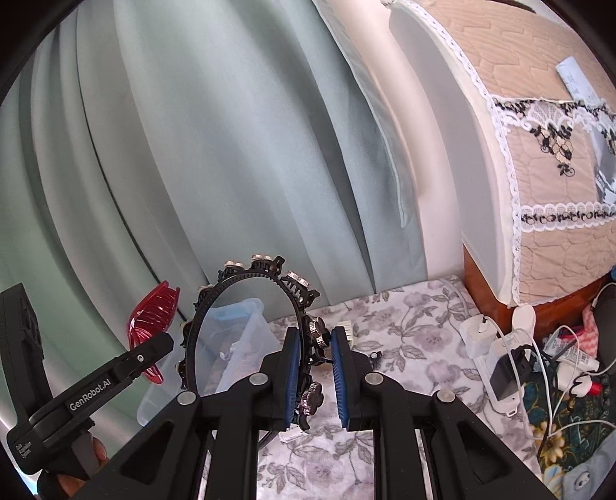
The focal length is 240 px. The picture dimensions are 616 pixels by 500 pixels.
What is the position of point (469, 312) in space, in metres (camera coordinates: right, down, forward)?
(0.309, 0.081, 0.385)

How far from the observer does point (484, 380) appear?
10.24 inches

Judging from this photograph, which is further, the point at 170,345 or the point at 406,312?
the point at 406,312

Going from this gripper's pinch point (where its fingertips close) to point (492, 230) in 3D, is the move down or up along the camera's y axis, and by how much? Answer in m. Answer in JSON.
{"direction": "up", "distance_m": 0.092}

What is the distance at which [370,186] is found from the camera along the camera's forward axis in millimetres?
377

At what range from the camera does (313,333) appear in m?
0.121

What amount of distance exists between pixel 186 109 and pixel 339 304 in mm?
541

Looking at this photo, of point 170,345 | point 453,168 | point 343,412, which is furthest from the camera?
point 453,168

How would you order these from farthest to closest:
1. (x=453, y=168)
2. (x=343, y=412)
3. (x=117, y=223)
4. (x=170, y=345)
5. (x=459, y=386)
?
(x=117, y=223), (x=453, y=168), (x=459, y=386), (x=170, y=345), (x=343, y=412)

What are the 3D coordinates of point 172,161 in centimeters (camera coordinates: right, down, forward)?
(-26.4, -20.7, 35.8)

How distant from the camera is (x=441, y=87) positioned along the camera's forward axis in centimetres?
22.0

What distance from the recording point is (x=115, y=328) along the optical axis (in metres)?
0.354

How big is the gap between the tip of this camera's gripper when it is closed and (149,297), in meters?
0.129

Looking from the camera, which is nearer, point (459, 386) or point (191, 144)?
point (459, 386)

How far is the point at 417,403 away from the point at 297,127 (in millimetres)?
379

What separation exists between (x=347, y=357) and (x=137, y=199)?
548mm

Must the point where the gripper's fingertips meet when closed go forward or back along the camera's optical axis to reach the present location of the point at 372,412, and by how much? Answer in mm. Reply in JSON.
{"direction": "back", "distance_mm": 64}

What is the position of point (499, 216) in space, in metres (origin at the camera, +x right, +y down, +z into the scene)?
(0.242, -0.070, 0.228)

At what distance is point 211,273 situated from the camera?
52.4cm

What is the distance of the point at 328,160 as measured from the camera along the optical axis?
0.376m

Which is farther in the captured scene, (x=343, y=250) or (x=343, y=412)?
(x=343, y=250)

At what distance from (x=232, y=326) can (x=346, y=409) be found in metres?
0.479

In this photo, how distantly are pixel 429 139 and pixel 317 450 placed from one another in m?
0.574

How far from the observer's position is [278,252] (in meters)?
0.494

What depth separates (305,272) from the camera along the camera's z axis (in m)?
0.528

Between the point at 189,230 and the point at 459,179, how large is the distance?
516 millimetres

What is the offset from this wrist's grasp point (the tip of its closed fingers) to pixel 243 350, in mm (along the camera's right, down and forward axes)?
(-108, 90, 219)
